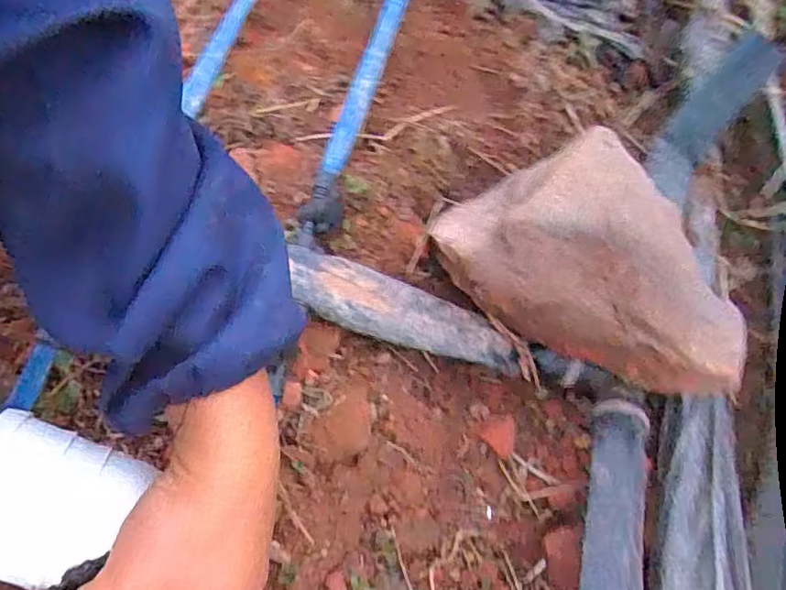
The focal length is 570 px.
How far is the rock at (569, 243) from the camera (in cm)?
61.3
